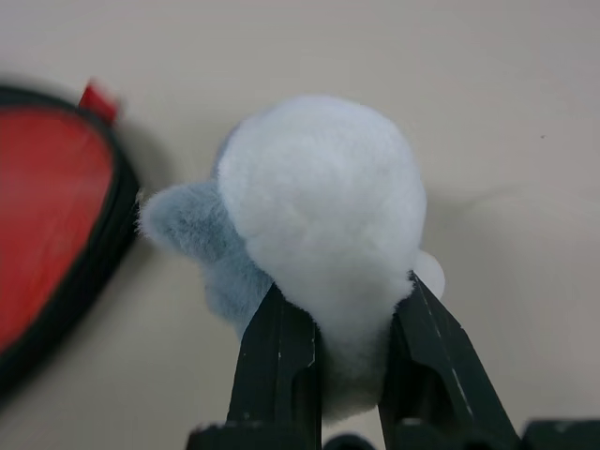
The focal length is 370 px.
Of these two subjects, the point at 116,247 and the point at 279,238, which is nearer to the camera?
the point at 279,238

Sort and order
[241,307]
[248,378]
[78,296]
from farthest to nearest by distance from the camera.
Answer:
1. [78,296]
2. [241,307]
3. [248,378]

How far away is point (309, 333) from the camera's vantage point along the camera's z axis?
0.06m

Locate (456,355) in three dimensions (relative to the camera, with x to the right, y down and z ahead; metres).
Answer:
(0.027, 0.022, 0.061)

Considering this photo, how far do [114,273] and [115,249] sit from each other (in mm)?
12

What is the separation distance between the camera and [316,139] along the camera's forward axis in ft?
0.22

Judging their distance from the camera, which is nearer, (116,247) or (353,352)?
(353,352)

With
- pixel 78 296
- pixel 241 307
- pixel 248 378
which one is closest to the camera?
pixel 248 378

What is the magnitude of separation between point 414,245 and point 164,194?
0.05 meters

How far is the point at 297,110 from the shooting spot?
72mm

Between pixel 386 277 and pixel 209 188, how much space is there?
0.04m

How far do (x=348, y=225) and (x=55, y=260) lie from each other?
161 mm

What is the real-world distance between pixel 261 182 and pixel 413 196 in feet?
0.09

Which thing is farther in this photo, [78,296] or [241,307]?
[78,296]

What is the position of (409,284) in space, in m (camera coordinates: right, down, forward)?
(0.021, 0.011, 0.069)

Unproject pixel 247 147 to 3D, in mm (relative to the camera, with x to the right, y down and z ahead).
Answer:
(-9, -15, 71)

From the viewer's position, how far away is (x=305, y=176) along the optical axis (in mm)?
64

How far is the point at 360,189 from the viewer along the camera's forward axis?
6.4cm

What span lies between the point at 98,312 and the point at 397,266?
0.15m

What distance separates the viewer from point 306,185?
2.50 inches

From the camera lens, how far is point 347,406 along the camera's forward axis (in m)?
0.07

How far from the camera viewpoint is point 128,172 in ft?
0.63

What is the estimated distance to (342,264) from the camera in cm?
6.3
